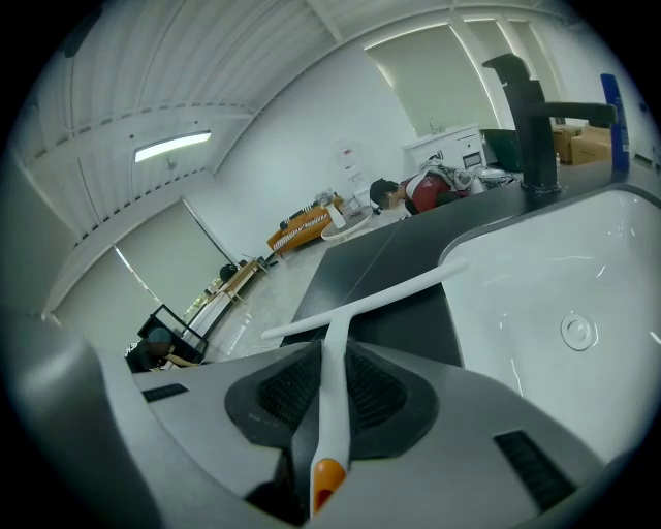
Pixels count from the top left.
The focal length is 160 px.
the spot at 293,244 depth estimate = 3.2m
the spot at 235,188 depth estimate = 3.3m
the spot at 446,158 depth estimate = 1.6m
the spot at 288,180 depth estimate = 3.0m
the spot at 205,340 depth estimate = 2.1m
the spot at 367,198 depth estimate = 2.5m
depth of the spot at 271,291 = 2.5m
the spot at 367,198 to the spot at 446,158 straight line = 1.4m
